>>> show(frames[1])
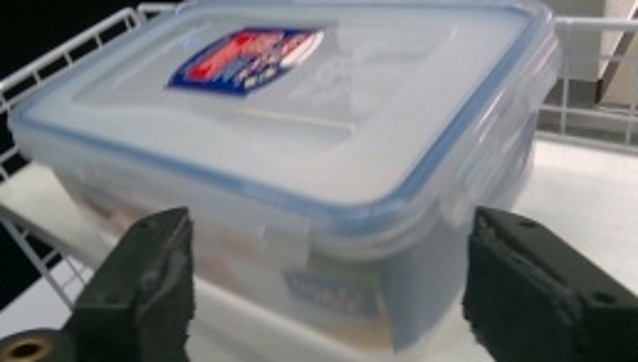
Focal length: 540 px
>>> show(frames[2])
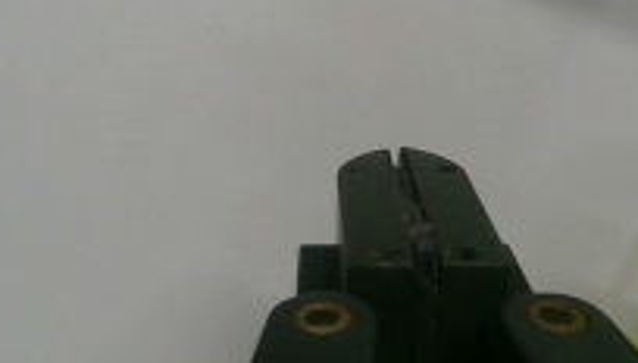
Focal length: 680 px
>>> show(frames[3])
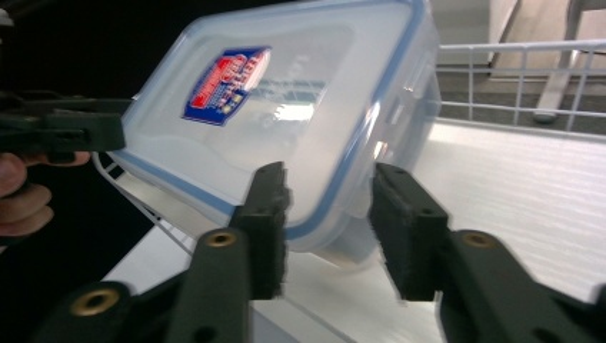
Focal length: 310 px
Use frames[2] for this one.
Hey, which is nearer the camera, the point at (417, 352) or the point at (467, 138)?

point at (417, 352)

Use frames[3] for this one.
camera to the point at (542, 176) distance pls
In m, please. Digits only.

0.157

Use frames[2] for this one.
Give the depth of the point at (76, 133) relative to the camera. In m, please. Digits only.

0.185

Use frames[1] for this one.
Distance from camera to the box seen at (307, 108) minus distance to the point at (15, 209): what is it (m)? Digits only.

-0.127

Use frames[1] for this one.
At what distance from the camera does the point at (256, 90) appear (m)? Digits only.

0.184

